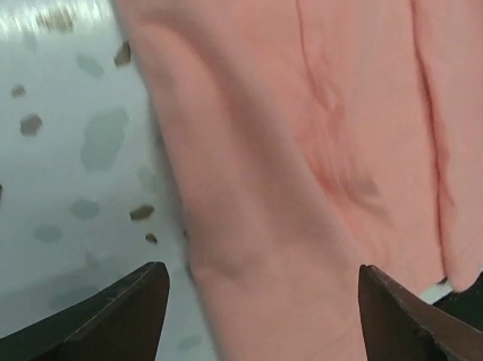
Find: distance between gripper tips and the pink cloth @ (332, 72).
It measures 118 millimeters.

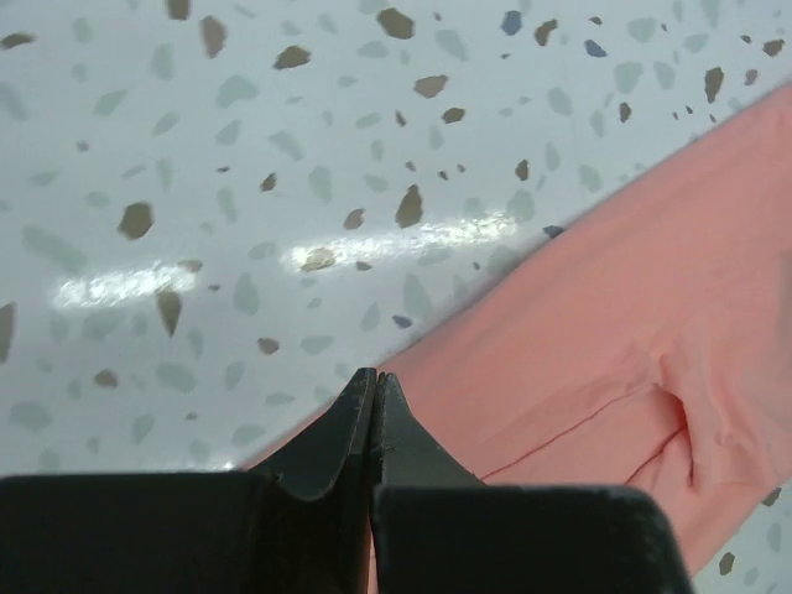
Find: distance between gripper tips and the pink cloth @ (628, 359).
It measures 217 millimeters.

